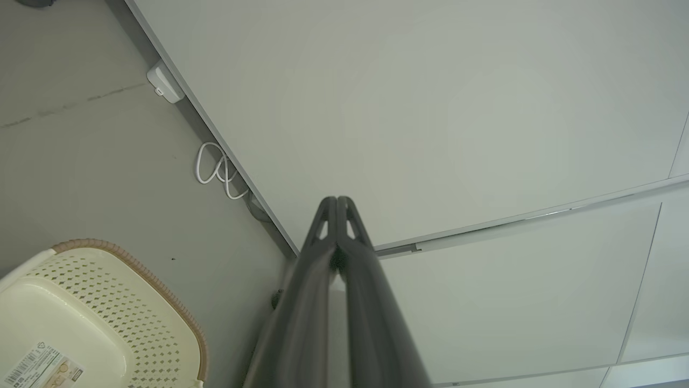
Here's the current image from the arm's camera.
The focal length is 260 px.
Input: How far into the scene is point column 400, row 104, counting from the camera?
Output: It's 0.650 metres away.
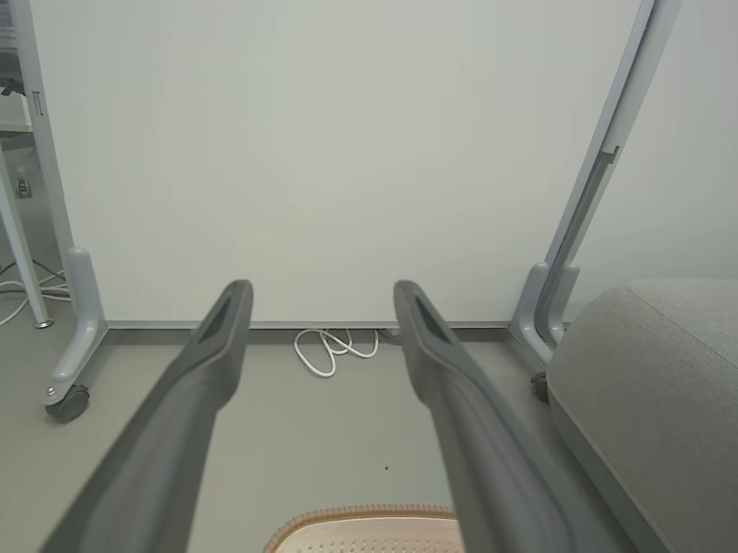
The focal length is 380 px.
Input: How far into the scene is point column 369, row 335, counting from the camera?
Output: It's 0.934 metres away.
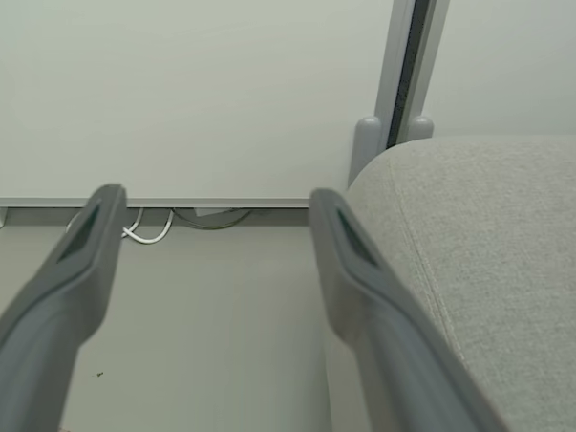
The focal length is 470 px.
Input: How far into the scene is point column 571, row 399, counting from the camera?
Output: It's 0.252 metres away.
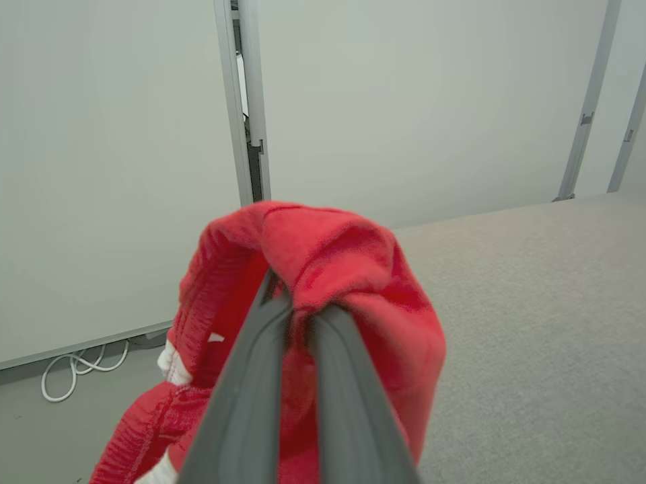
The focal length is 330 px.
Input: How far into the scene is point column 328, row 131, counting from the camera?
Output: It's 0.758 metres away.
